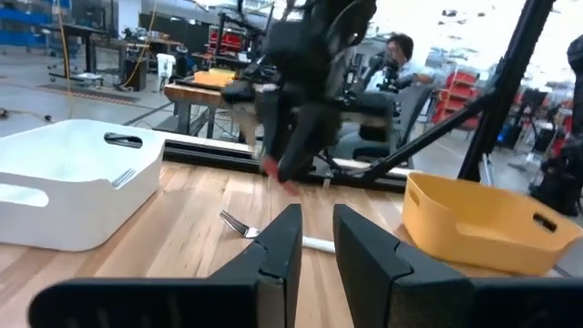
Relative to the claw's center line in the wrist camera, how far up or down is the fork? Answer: Around 15.4 cm down, I think.
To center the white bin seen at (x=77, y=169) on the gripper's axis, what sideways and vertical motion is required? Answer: It's 32.3 cm left and 9.4 cm down in the gripper's frame.
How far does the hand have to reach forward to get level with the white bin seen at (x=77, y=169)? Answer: Close to 29.9 cm.
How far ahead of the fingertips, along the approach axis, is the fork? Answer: Approximately 23.2 cm.
